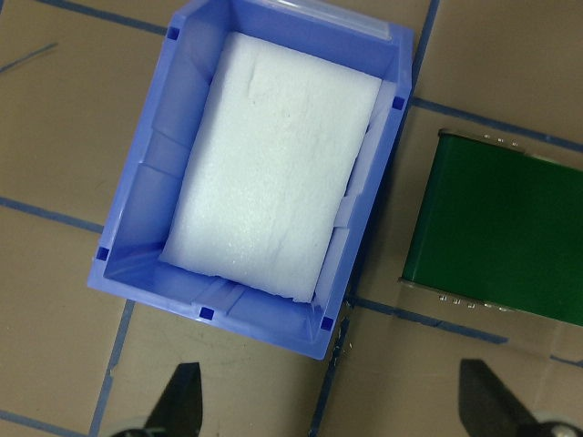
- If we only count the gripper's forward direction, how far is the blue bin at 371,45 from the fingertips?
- 28.4 centimetres or so.
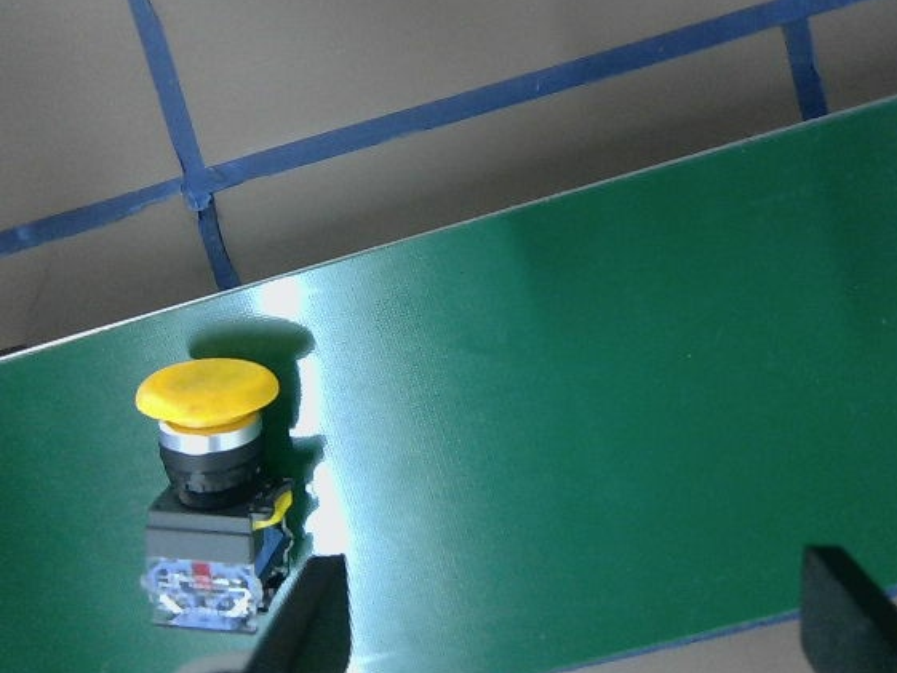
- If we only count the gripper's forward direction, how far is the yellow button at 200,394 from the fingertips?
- 6.9 centimetres or so.
